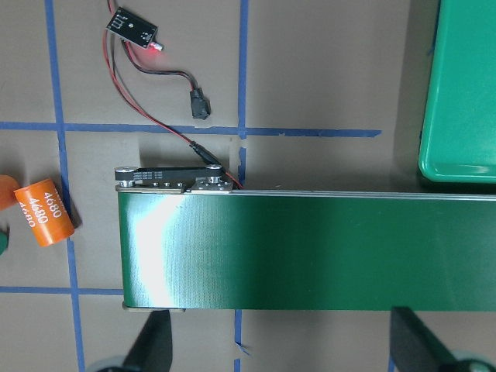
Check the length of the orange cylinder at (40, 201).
0.080 m

